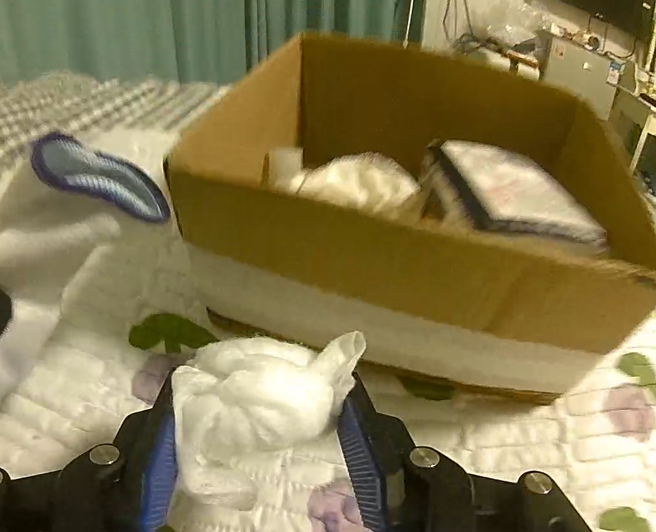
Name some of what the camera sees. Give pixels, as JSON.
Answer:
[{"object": "floral quilt", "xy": [589, 457]}]

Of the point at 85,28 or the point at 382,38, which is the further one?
the point at 382,38

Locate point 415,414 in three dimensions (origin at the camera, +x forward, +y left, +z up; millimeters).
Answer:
(194, -47, -76)

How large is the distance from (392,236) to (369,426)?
6.4 cm

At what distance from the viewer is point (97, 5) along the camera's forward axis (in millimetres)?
785

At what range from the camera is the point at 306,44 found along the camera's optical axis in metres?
0.260

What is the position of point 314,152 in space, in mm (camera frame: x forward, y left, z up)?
(325, 9, 94)

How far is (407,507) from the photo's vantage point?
67 mm

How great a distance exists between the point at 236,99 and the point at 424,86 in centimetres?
14.5

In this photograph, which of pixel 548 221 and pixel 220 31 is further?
pixel 220 31

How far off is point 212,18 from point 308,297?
1.775 m

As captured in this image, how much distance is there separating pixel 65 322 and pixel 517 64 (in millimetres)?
1781

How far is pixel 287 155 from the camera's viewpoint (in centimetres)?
24.6

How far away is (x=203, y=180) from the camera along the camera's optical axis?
0.454 feet

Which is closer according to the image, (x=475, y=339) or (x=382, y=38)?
(x=475, y=339)

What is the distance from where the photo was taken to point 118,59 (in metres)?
0.961

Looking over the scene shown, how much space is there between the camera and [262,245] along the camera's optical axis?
0.498 feet

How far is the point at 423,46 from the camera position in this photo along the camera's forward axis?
5.922 ft
